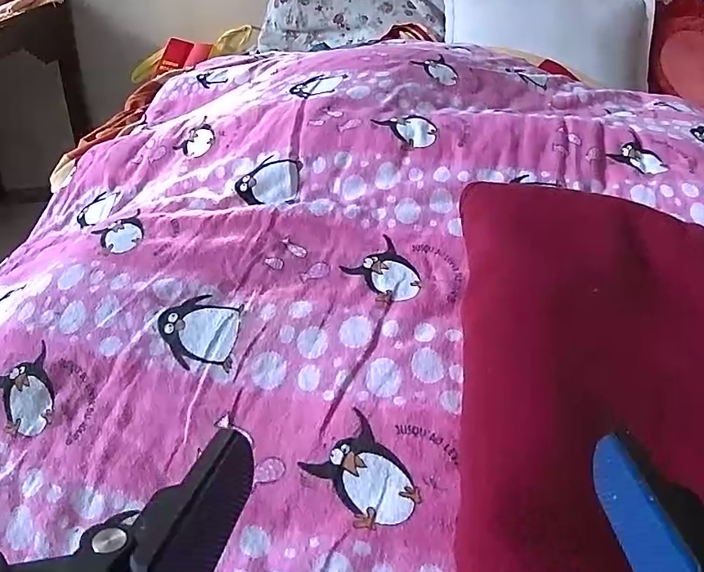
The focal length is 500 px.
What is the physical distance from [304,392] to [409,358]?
0.192ft

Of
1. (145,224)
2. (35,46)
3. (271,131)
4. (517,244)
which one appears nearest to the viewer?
(517,244)

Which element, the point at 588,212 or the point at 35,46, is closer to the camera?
the point at 588,212

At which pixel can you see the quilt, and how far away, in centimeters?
(298, 336), 28.1 centimeters

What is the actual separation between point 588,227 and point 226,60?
646mm

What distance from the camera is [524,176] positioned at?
342 millimetres

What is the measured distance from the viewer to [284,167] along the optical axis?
37.0 cm

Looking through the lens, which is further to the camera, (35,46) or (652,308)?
(35,46)

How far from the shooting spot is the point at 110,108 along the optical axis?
164.8 centimetres

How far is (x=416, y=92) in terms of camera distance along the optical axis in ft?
1.419

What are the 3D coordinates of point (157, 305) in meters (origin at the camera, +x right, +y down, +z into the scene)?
(-0.118, 0.011, 0.288)

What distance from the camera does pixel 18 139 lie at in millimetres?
1804

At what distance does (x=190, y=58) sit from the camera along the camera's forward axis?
4.247 ft

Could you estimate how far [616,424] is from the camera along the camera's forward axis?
14.9cm

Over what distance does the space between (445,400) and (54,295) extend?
253mm

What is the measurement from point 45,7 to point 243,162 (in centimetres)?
162.2

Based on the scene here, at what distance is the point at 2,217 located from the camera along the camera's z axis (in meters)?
1.887

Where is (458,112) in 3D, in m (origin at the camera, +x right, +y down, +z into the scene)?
(0.085, -0.145, 0.393)
